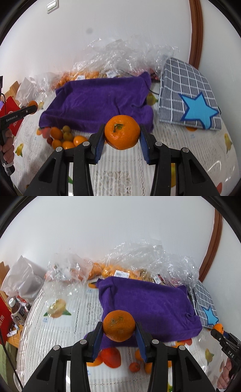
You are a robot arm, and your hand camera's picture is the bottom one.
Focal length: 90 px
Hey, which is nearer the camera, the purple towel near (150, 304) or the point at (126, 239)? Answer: purple towel near (150, 304)
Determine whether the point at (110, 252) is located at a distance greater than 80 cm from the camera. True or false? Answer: False.
